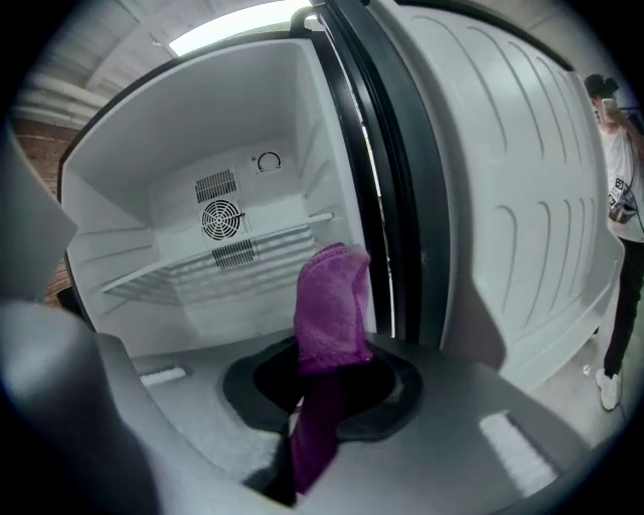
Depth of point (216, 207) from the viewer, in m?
roughly 0.252 m
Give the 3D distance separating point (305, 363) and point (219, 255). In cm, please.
roughly 30.1 cm
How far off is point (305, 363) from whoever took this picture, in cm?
roughly 7.5 cm
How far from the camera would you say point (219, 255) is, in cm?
roughly 28.3 cm
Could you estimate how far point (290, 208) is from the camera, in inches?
roughly 11.5 in
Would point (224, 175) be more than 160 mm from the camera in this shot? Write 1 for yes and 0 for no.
1
